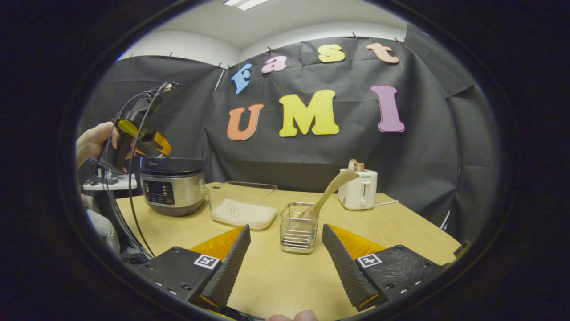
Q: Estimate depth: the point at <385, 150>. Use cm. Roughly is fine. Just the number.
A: 60
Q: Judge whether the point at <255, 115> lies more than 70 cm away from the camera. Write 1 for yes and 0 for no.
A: 1
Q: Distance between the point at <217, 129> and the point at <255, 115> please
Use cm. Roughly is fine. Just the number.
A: 40
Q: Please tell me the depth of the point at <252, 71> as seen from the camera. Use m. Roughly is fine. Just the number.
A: 1.01
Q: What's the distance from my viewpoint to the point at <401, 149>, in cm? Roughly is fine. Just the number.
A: 56
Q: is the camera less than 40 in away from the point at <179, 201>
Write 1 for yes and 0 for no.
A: 1
